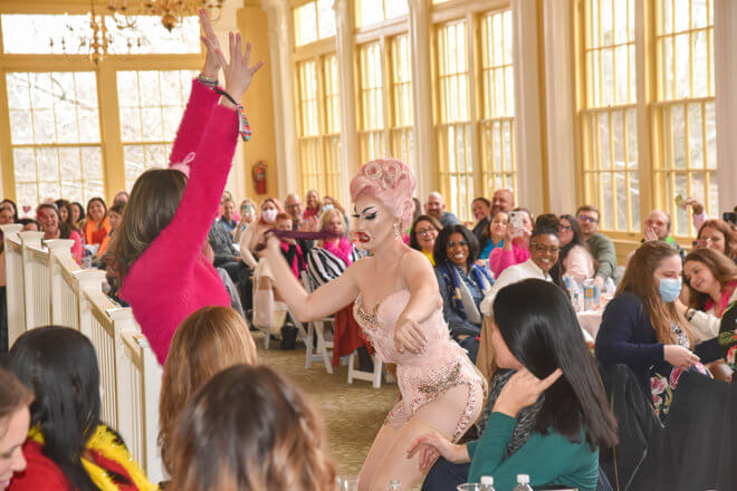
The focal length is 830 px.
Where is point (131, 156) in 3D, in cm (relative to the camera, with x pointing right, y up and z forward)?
(-436, 163, 1534)

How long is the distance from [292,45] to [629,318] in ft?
40.0

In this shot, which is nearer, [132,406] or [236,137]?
[236,137]

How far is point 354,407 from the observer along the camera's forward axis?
593cm

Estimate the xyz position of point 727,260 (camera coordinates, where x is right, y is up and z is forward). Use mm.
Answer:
(1967, -83, 4574)

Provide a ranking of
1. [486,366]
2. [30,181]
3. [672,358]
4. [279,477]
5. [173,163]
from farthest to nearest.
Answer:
[30,181]
[486,366]
[672,358]
[173,163]
[279,477]

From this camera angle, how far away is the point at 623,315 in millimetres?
3697

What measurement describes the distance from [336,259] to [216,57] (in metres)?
4.90

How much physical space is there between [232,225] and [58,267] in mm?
7469

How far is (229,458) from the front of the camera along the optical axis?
3.46ft

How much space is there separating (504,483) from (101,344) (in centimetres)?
206

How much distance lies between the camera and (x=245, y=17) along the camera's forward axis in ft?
50.3

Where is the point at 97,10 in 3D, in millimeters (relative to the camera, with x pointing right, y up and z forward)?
(-4761, 4133, 14680)

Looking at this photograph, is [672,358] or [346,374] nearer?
[672,358]

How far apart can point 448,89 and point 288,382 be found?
33.5 ft

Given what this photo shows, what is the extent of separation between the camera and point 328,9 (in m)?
13.8

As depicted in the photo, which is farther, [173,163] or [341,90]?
[341,90]

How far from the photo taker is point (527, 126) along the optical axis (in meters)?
9.08

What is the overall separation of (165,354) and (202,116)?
644mm

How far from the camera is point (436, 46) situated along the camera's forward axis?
36.2ft

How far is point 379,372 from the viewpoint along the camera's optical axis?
6.41 m

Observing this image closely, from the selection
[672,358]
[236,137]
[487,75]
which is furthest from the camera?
[487,75]

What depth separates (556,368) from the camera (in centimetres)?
213
